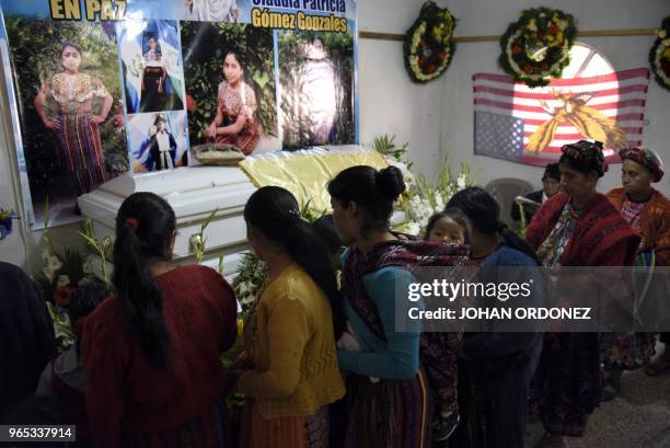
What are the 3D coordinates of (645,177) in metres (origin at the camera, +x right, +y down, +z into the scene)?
(1.52, -0.22, 2.52)

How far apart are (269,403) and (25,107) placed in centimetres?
197

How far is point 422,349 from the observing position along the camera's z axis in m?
1.43

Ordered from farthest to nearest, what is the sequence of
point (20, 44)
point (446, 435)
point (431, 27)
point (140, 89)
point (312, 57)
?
point (431, 27)
point (312, 57)
point (140, 89)
point (20, 44)
point (446, 435)

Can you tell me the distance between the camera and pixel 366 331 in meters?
1.33

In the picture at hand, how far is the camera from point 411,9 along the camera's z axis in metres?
4.46

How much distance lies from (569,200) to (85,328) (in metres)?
1.91

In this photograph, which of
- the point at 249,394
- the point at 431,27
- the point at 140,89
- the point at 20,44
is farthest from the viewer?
the point at 431,27

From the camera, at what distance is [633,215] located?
260 cm

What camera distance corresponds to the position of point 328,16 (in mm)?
3713

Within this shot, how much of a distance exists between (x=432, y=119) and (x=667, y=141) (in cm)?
196

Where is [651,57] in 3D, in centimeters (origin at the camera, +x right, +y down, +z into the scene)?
(236, -124, 384)

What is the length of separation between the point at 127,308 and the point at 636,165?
2431 millimetres

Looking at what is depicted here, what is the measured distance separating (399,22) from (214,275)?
3.67m

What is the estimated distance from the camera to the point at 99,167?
268cm

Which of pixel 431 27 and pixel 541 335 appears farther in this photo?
pixel 431 27

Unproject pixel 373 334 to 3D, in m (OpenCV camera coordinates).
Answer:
(0.10, 0.28, 1.32)

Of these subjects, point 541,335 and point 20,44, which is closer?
point 541,335

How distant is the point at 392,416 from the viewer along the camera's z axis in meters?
1.39

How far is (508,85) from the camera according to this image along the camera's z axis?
4.65 m

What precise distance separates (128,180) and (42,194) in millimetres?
451

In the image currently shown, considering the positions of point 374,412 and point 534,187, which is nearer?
point 374,412

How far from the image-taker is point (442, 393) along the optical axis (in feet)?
4.82
